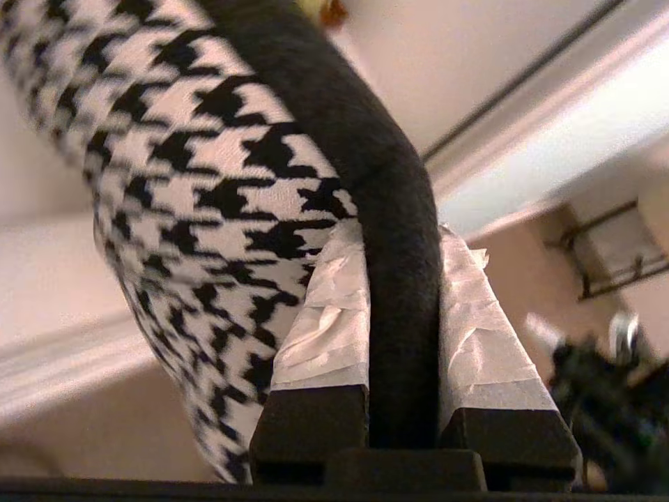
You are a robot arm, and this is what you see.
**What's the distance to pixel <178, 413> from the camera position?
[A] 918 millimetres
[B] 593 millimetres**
A

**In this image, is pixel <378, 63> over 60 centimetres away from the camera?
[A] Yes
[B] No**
A

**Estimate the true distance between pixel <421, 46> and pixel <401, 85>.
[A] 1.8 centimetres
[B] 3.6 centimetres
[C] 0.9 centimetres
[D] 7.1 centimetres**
D

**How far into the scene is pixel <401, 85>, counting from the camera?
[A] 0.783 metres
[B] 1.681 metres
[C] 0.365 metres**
A

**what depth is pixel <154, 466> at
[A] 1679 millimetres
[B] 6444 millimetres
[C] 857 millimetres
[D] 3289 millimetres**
C

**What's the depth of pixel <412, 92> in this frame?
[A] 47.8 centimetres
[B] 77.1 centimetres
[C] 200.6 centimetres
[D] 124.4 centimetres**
B

